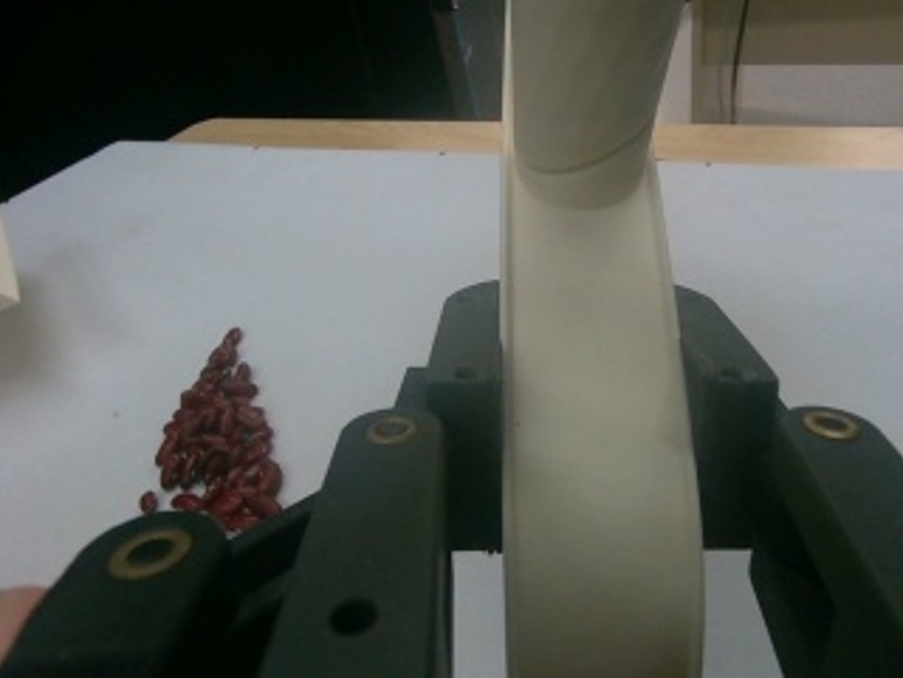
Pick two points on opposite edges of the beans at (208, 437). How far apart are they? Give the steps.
True span ≈ 5.1 cm
Edge pixels: (157, 454), (268, 419)
Span in the image = √((268 - 157)² + (454 - 419)²) = 116 px
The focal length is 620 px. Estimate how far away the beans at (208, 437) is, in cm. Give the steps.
Depth = focal length × true span / span in the image = 620 × 5.1 / 116 = 27.3 cm
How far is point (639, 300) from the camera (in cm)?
9.0
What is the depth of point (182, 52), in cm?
103.0
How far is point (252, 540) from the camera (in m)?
0.067
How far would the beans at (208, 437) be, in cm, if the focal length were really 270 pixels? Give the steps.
Depth = focal length × true span / span in the image = 270 × 5.1 / 116 = 11.9 cm
